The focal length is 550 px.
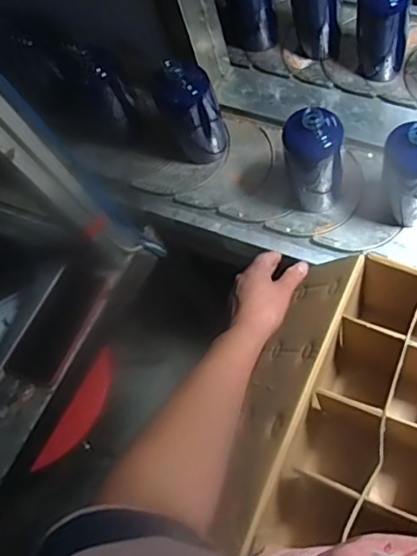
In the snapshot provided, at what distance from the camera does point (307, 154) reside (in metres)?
0.69

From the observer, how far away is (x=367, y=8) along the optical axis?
2.465ft

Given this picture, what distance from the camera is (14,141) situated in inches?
23.04

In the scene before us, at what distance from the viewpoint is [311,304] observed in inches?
27.59

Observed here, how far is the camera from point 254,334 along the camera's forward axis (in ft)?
1.78

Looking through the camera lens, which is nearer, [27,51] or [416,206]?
[416,206]

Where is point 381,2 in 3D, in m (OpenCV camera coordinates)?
(0.253, -0.408, 0.734)

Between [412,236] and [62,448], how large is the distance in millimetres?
610

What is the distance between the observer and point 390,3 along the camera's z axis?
741mm

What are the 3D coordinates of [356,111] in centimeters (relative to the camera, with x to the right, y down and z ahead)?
(23.8, -26.8, 82.8)

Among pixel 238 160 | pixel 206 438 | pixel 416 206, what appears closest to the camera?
pixel 206 438

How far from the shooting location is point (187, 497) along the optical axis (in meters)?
0.43

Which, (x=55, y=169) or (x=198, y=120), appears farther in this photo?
(x=198, y=120)

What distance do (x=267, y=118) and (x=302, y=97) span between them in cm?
6.8

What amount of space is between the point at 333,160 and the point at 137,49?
1.154 ft

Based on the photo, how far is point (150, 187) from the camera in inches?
34.61

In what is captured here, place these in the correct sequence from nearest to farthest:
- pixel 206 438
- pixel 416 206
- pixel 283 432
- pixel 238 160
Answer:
1. pixel 206 438
2. pixel 283 432
3. pixel 416 206
4. pixel 238 160

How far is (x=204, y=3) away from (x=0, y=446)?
2.205ft

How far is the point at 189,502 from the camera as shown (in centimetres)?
43.3

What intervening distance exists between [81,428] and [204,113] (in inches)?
20.87

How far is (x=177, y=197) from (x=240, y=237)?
130mm

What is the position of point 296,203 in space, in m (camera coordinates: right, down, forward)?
(0.134, -0.114, 0.806)

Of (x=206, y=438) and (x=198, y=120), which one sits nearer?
(x=206, y=438)
